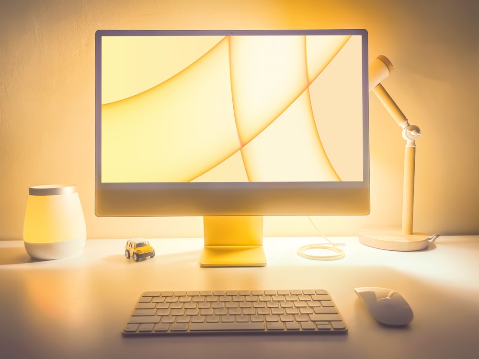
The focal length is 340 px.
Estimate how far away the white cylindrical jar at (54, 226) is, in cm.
83.6
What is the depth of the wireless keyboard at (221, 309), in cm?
51.8
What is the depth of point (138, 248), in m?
0.840
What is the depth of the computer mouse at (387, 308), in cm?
53.3
